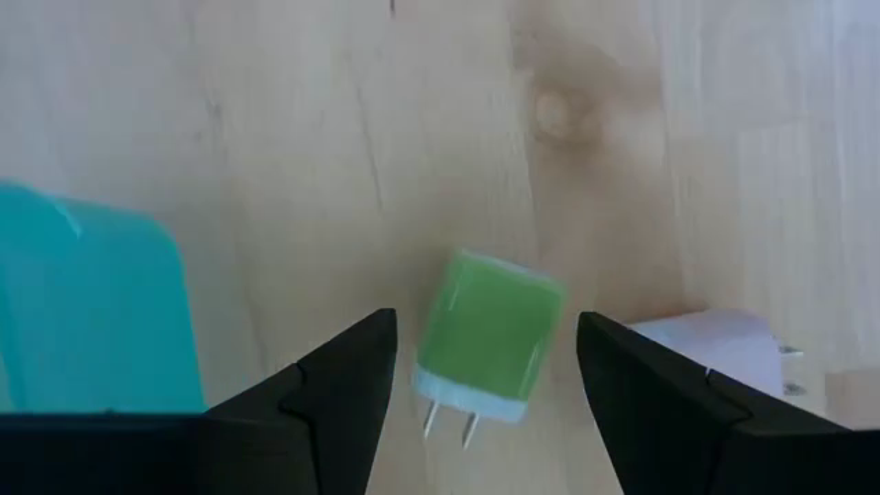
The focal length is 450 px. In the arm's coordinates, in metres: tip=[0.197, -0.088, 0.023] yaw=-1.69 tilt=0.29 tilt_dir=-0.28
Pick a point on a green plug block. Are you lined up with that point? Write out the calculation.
Green plug block: at (490, 334)
Spot straight below the gripper: (478, 318)
Gap right in the picture ≈ 0.004 m
Gap up in the picture ≈ -0.005 m
Picture right, in the arm's axes = (cos(yaw), sin(yaw)) = (cos(-1.69), sin(-1.69)) = (-0.119, -0.993)
Picture up, in the arm's axes = (-sin(yaw), cos(yaw)) = (0.993, -0.119)
Move = gap right × picture right + gap up × picture up = 0.004 × (-0.119, -0.993) + (-0.005) × (0.993, -0.119) = (-0.005, -0.003) m
Target = tip + move = (0.197, -0.088) + (-0.005, -0.003) = (0.192, -0.091) m
Length of the move = √((-0.005)² + (-0.003)²) = 0.006 m
Lined up (within 0.02 m)? 0.006 < 0.02, so yes
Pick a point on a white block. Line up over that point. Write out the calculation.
White block: at (715, 343)
Spot straight below the gripper: (478, 318)
Gap right in the picture ≈ 0.067 m
Gap up in the picture ≈ -0.008 m
Picture right, in the arm's axes = (cos(yaw), sin(yaw)) = (cos(-1.69), sin(-1.69)) = (-0.119, -0.993)
Picture up, in the arm's axes = (-sin(yaw), cos(yaw)) = (0.993, -0.119)
Move = gap right × picture right + gap up × picture up = 0.067 × (-0.119, -0.993) + (-0.008) × (0.993, -0.119) = (-0.016, -0.066) m
Target = tip + move = (0.197, -0.088) + (-0.016, -0.066) = (0.181, -0.154) m
Length of the move = √((-0.016)² + (-0.066)²) = 0.068 m
Lined up already (within 0.02 m)? 0.068 ≥ 0.02, so no
